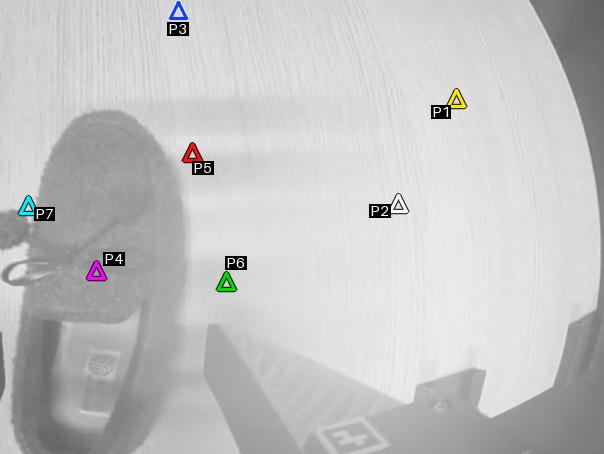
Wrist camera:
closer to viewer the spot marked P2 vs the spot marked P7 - The spot marked P7.
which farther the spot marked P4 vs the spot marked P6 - The spot marked P6.
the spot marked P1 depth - 32.4 cm.
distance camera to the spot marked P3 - 29.0 cm.
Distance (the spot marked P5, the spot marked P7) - 11.7 cm.
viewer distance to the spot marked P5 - 27.6 cm.
